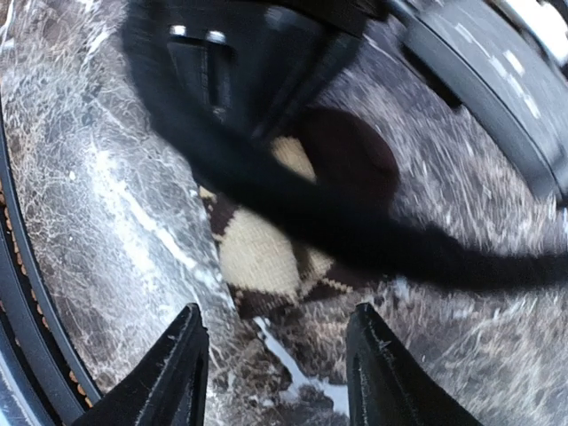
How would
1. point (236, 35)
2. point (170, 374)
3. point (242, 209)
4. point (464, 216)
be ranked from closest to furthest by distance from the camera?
point (170, 374) < point (236, 35) < point (242, 209) < point (464, 216)

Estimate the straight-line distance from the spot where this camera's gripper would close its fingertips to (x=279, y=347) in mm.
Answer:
67

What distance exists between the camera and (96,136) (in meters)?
0.14

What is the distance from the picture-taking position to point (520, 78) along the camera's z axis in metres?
0.04

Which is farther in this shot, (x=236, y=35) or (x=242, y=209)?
(x=242, y=209)

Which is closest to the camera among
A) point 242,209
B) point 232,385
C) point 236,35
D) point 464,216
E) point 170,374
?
point 170,374

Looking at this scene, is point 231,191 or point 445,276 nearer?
point 231,191

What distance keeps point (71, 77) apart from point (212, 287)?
0.15 m

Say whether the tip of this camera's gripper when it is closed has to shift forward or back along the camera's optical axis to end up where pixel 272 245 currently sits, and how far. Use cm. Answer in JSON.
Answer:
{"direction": "forward", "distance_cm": 3.0}

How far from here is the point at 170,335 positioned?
0.06 meters

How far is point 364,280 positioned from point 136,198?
121mm

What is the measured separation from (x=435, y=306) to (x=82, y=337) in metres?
0.19

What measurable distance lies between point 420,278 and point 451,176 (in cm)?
6.3

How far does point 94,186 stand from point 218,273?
80 millimetres

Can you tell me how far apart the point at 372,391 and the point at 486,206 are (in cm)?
15.2

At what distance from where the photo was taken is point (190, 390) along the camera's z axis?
0.219ft

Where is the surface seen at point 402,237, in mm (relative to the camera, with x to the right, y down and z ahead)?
(67, 12, 150)

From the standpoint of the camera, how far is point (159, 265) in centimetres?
13.8

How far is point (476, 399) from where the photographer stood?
141 mm

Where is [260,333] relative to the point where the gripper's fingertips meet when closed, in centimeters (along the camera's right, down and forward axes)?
(-0.8, 2.7, 5.7)

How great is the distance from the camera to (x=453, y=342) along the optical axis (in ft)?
0.47

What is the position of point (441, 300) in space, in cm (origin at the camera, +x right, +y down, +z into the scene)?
(9.2, 4.8, 14.7)

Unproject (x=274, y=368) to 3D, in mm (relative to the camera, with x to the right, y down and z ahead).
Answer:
(0, 76, 136)

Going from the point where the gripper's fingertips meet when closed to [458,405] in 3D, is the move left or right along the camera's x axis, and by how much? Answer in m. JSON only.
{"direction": "right", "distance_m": 0.029}

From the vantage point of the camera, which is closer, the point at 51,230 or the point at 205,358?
the point at 205,358

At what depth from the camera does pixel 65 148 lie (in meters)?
0.14

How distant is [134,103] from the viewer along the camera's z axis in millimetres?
148
